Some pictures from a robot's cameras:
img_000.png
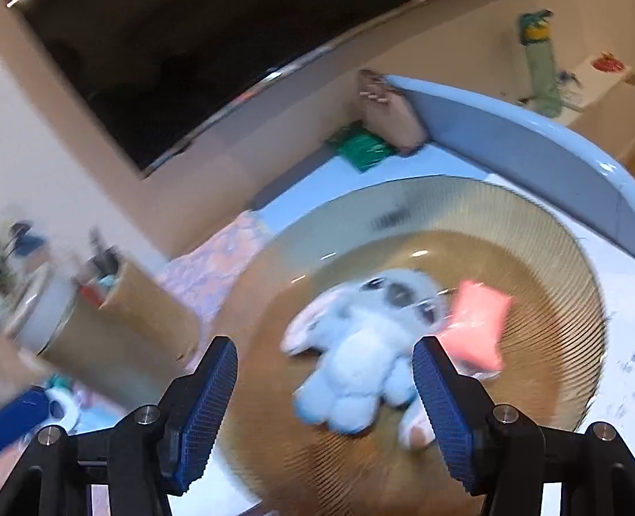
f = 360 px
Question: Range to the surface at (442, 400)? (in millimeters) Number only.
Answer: 89

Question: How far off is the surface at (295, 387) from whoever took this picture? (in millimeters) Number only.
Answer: 271

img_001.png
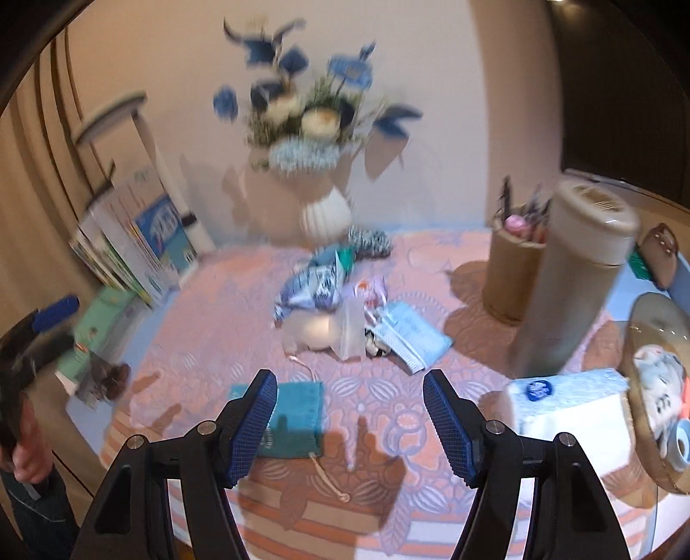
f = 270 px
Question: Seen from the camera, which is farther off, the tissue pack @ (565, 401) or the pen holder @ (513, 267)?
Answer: pen holder

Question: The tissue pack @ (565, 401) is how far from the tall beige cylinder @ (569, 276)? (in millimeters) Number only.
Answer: 105

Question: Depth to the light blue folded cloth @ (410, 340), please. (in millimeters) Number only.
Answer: 280

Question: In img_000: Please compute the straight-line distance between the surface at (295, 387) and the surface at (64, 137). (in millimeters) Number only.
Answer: 456

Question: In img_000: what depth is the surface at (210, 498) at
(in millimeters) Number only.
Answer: 200

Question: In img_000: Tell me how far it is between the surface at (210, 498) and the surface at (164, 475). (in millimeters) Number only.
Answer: 183

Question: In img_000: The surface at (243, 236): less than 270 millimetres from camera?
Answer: no

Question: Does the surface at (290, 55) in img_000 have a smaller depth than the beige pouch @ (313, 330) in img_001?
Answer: no

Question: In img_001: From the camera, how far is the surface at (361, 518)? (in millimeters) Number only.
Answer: 183

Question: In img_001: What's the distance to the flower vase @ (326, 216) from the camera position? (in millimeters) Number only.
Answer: 420

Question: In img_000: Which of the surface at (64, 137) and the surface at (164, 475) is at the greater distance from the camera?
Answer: surface at (64, 137)

